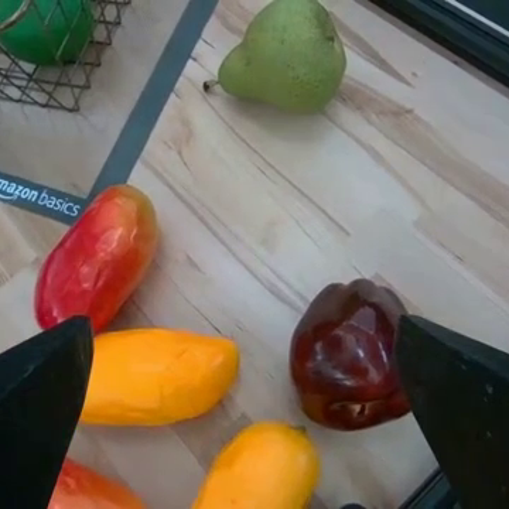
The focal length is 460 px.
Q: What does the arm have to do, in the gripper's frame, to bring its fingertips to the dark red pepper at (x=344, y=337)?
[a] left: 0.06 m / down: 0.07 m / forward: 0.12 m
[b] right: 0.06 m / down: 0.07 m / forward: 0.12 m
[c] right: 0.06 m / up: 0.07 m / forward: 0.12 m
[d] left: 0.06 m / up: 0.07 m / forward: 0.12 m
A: [b]
